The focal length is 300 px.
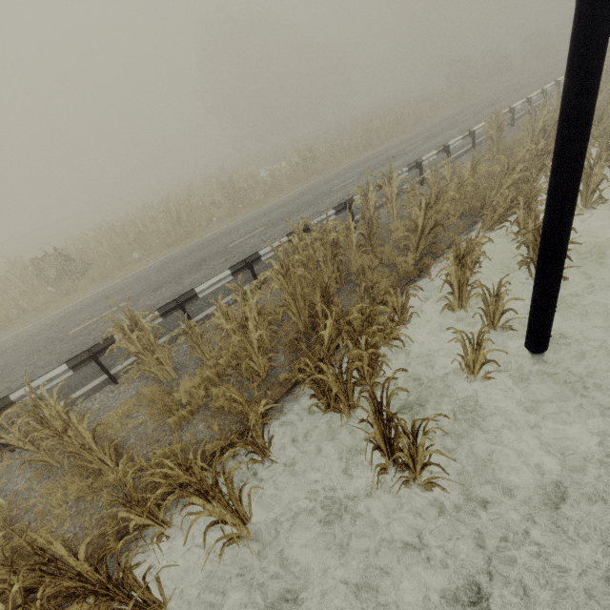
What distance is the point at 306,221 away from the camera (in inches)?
246

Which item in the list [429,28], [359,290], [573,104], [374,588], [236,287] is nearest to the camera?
[573,104]

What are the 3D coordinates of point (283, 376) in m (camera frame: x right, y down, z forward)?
(-0.37, 1.23, 5.28)

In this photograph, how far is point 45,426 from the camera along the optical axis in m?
4.67

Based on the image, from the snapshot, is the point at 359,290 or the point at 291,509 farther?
the point at 359,290

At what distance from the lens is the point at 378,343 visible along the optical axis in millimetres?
4773

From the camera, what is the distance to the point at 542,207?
841 centimetres

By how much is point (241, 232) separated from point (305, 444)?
33.5 ft

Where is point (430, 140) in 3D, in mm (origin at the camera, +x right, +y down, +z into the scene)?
(7076, -9282, 17219)

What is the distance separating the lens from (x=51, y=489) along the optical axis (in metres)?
4.74

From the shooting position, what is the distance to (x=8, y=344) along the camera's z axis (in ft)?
33.6

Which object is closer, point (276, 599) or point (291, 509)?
point (276, 599)

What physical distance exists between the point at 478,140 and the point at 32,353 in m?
19.5

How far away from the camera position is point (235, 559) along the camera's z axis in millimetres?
3777

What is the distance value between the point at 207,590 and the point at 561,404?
5.17 meters

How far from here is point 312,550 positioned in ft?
11.9

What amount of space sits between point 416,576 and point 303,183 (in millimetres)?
19292

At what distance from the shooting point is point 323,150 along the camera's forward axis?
22.8m

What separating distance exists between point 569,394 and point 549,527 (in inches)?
76.7

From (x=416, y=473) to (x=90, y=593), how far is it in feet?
11.1

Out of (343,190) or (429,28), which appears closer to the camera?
(343,190)

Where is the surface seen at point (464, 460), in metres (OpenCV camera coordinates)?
(2.09, 2.04, 3.99)

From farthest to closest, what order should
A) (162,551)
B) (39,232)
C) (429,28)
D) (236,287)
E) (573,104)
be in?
(429,28), (39,232), (236,287), (162,551), (573,104)
